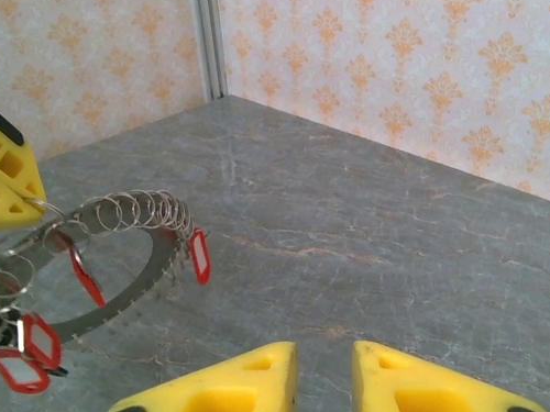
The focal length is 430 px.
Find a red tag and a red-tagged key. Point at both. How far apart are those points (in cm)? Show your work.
Red tag: pixel (23, 374), depth ≈ 25.0 cm
Red-tagged key: pixel (42, 345), depth ≈ 24.7 cm
Gap across the image ≈ 2.2 cm
Depth gap = 25.0 - 24.7 = 0.3 cm
Distance = √(gap across the image² + depth gap²) = √(2.2² + 0.3²) = 2.2 cm
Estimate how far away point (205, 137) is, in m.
0.714
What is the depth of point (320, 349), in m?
0.361
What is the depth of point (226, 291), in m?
0.418
